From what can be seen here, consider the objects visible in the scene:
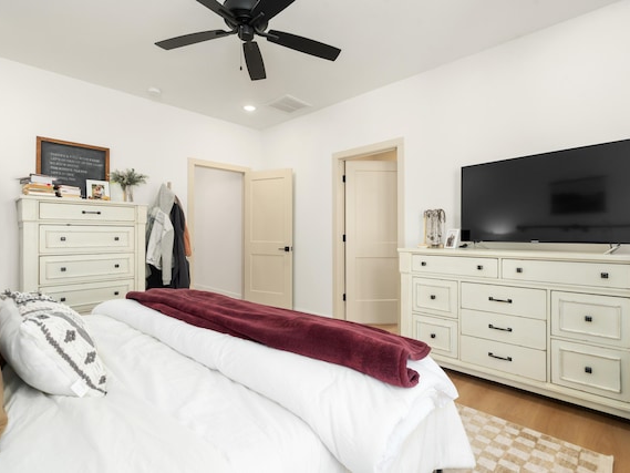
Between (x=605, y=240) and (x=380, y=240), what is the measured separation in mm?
2316

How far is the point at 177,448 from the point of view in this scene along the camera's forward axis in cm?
72

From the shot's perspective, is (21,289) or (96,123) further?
(96,123)

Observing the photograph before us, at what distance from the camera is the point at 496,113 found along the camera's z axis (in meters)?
2.83

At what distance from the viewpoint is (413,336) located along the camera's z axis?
284 centimetres

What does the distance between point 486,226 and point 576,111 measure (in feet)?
3.33

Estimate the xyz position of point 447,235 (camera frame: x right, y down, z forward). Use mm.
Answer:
(1183, -9, 2996)

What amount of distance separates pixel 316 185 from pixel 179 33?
2186mm

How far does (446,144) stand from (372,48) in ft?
3.55

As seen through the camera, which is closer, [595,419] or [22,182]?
[595,419]

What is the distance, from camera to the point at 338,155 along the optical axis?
4071 millimetres

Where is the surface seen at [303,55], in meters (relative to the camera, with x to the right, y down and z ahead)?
(-0.10, -1.58, 2.96)

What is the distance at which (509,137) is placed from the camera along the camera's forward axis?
2.75 metres

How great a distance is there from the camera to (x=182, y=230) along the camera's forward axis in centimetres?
391

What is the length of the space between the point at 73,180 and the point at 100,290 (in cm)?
118

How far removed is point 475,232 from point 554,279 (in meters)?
0.73

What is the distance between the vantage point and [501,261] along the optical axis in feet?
7.79

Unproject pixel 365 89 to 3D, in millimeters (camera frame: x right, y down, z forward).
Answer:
(555, -1601, 3676)

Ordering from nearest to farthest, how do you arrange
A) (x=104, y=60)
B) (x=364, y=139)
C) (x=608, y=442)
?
1. (x=608, y=442)
2. (x=104, y=60)
3. (x=364, y=139)

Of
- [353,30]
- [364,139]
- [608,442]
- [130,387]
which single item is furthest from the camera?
[364,139]

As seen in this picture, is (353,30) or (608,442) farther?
(353,30)

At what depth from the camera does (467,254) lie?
8.23ft

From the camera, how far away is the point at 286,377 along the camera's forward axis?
99cm
